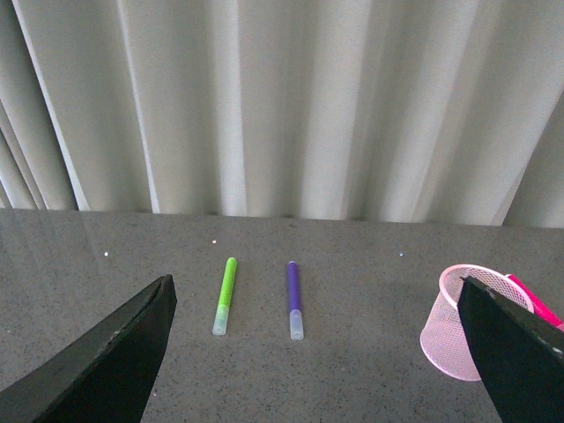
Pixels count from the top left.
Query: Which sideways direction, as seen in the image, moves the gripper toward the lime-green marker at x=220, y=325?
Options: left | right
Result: left
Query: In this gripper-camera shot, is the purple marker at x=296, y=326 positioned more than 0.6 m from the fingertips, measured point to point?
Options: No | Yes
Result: No
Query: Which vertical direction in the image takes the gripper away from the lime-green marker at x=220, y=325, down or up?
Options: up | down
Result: up
